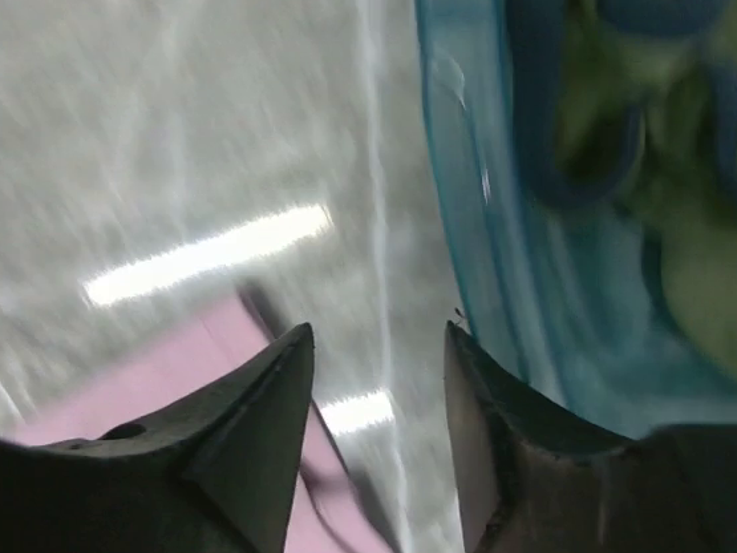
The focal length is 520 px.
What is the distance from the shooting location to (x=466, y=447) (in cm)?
10.8

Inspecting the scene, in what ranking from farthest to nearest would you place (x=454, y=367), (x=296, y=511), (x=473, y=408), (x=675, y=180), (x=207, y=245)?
(x=296, y=511) → (x=207, y=245) → (x=675, y=180) → (x=454, y=367) → (x=473, y=408)

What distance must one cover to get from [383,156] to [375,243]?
0.107 feet

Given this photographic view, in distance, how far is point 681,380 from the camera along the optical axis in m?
0.196

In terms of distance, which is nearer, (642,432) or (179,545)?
(179,545)

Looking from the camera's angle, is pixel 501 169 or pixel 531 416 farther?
pixel 501 169

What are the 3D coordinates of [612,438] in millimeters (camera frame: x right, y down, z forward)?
(34, 23, 71)

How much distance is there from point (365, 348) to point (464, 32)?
0.400 ft

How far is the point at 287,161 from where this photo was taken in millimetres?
196

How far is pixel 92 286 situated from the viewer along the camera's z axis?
8.45 inches

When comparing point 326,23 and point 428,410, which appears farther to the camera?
point 428,410

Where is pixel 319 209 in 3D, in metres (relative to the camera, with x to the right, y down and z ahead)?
(-0.018, -0.025, 0.198)

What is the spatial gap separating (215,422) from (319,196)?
0.418ft

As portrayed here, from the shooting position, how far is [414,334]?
20.5 centimetres

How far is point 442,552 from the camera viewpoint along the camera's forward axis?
0.223 metres

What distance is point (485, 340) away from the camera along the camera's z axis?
202mm

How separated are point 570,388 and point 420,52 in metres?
0.139

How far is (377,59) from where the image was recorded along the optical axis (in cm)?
18.5

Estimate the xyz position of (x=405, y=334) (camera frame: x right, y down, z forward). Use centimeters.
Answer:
(1.5, 2.3, 20.5)

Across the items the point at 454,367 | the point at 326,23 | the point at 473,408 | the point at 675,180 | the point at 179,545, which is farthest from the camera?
the point at 326,23

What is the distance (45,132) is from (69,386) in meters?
0.103

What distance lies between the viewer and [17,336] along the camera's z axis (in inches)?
8.78

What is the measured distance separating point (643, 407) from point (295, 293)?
14.5 centimetres
